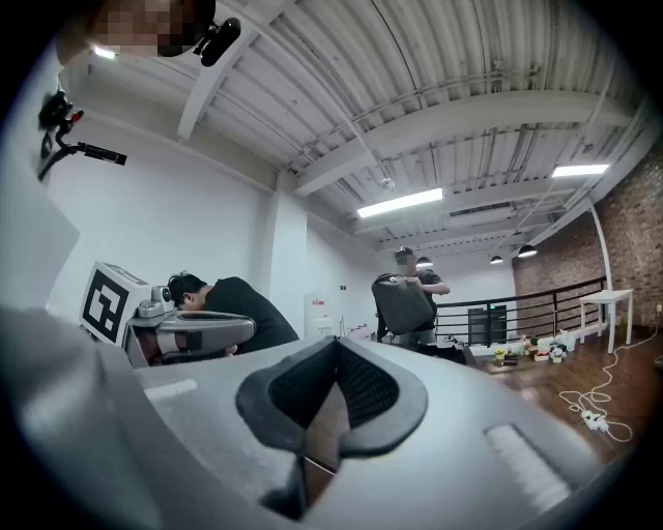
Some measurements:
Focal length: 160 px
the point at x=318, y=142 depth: 5.2 ft
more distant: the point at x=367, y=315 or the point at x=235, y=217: The point at x=367, y=315
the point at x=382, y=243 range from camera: 16.3 ft
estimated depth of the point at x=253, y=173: 5.7 ft
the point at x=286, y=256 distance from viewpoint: 6.2 ft
